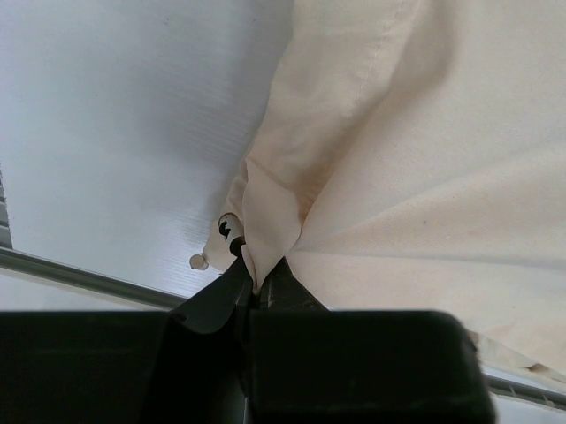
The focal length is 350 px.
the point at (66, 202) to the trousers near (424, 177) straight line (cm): 21.2
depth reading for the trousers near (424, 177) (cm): 17.0
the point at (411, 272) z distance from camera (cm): 22.0
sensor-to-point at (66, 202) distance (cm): 21.9
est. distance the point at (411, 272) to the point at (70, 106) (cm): 21.5
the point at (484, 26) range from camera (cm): 13.2
